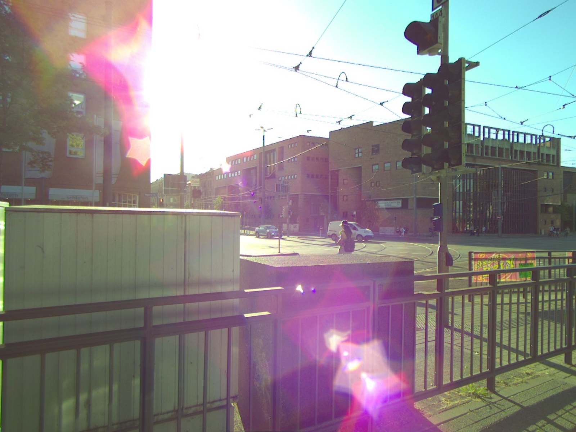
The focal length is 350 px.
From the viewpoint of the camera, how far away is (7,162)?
876 inches

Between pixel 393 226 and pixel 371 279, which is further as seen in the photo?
pixel 393 226

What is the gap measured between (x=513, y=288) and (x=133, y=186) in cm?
2491

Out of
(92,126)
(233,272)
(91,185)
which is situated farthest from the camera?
(91,185)

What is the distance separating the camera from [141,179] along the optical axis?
87.8 ft

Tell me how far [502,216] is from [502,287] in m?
69.0

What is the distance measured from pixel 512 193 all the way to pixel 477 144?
11460 mm

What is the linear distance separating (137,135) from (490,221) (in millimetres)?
63660

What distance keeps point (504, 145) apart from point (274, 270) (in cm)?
7730

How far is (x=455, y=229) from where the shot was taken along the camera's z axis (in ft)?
220

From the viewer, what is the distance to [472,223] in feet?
220

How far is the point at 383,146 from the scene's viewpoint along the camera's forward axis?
224 feet

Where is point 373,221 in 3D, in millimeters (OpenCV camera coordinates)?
(16477, 1021, 69500)

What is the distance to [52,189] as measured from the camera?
76.8 feet

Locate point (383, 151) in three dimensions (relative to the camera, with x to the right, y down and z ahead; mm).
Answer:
(17899, -11787, 68295)

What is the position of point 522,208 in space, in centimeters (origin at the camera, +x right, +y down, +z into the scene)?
(4537, -125, 7146)

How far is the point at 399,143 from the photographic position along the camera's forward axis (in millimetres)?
5461

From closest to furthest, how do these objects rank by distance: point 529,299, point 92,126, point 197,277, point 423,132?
point 423,132
point 529,299
point 197,277
point 92,126

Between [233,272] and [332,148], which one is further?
[332,148]

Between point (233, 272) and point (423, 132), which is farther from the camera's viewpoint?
point (233, 272)

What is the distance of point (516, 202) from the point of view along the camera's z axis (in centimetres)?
7004

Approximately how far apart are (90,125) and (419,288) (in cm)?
1195

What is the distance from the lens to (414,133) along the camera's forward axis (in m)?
5.35
